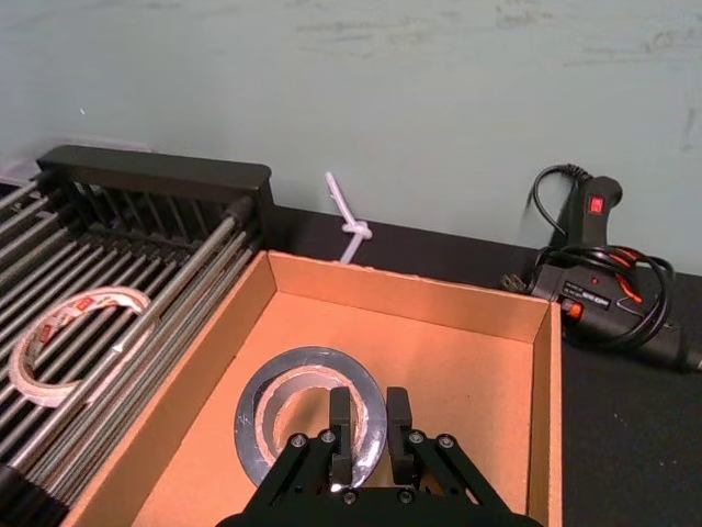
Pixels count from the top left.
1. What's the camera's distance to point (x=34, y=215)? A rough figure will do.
About 35cm
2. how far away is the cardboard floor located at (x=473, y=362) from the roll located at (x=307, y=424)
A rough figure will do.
About 11cm
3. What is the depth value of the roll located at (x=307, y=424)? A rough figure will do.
About 25cm
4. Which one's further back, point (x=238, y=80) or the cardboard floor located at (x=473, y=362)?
Point (x=238, y=80)
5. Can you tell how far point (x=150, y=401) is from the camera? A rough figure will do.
About 23cm
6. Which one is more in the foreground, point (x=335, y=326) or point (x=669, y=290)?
Point (x=669, y=290)
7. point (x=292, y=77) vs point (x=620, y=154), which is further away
Point (x=292, y=77)
